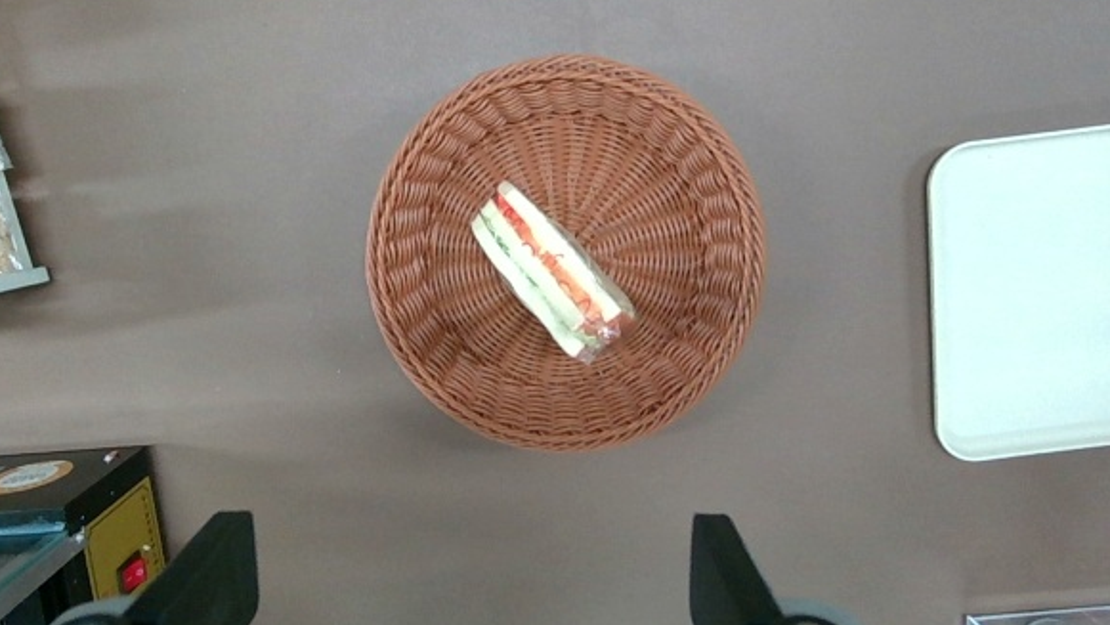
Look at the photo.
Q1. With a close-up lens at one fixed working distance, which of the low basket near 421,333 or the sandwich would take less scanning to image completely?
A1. the sandwich

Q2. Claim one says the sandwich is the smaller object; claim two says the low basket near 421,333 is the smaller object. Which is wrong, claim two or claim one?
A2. claim two

